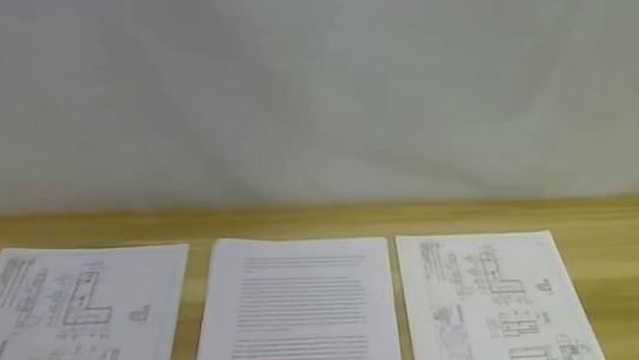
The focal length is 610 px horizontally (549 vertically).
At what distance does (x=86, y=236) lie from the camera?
82.0cm

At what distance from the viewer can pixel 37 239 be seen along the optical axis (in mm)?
824

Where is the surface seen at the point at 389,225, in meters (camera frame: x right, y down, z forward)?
(0.093, 0.065, 0.815)

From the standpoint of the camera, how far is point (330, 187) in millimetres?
778

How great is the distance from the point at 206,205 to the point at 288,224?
0.104 m

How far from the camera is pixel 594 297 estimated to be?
752 mm

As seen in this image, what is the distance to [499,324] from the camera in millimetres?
720

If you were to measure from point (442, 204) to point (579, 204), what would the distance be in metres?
0.207

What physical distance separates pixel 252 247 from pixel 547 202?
407 millimetres

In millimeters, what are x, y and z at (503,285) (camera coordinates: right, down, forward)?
(226, 142, 764)

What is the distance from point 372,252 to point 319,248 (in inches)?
2.64

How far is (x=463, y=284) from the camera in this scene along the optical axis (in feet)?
2.508

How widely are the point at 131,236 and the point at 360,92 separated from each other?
0.346 metres

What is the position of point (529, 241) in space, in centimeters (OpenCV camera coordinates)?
(28.0, 9.0, 81.5)

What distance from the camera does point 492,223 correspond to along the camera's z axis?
0.828 m

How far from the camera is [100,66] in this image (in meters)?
0.689

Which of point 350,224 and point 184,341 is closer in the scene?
point 184,341

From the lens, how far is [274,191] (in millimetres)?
767

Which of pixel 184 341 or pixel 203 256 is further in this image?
pixel 203 256

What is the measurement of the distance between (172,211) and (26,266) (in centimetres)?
17.2
